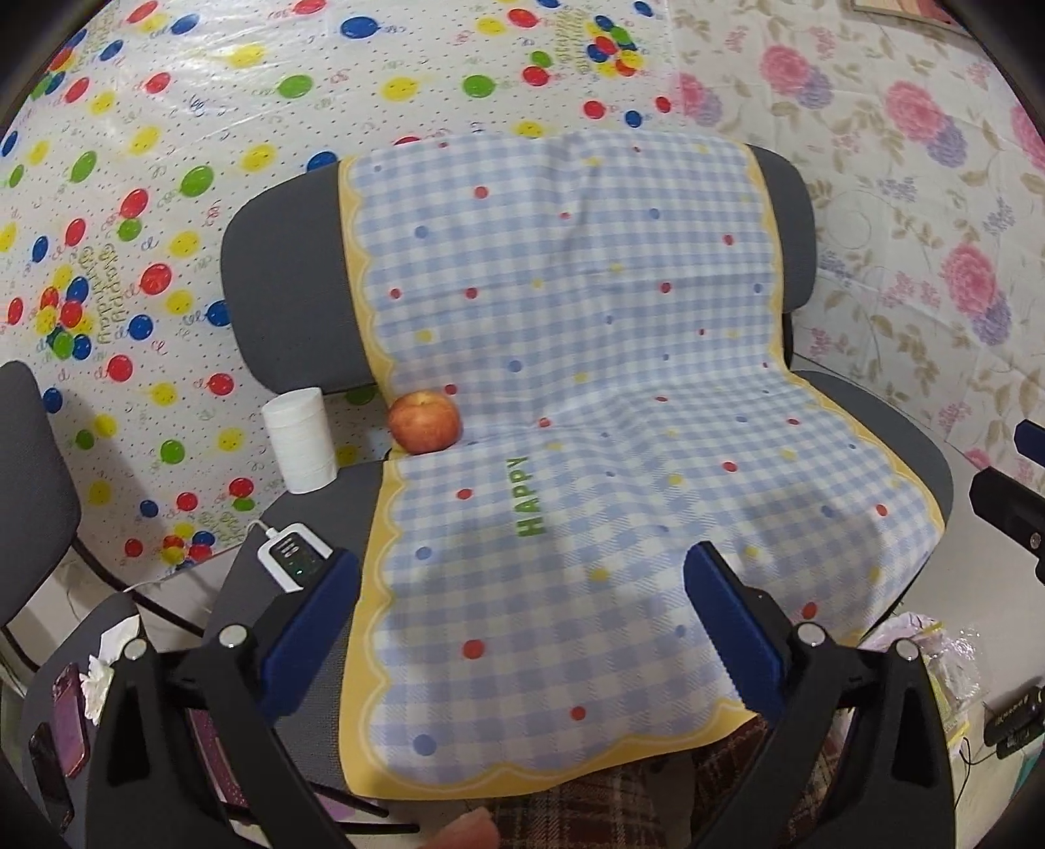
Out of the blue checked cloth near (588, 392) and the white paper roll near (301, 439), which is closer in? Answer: the white paper roll
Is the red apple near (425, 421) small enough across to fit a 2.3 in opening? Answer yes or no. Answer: no
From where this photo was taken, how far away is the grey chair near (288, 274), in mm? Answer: 374 mm
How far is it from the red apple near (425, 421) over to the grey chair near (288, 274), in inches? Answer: 9.4 in
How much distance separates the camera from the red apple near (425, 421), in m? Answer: 0.432 m
